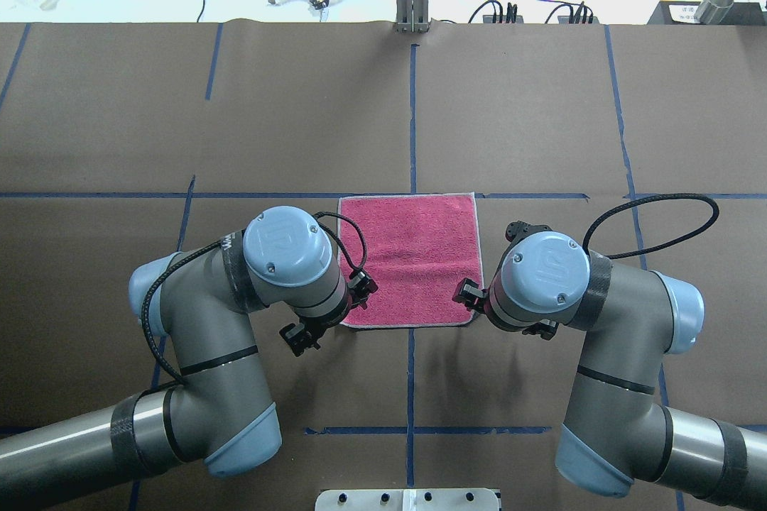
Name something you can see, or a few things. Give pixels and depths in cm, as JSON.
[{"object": "aluminium frame post", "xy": [411, 15], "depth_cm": 98.9}, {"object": "silver metal cup", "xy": [709, 12], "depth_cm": 107.3}, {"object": "black tray under cup", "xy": [667, 13], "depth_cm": 110.2}]
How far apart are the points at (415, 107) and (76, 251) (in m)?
0.657
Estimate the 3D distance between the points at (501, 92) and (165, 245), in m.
0.683
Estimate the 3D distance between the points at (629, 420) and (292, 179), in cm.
68.1
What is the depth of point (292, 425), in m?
0.757
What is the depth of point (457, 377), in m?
0.786
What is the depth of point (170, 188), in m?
0.898
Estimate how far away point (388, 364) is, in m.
0.792
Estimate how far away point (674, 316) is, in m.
0.468
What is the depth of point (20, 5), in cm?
118.4
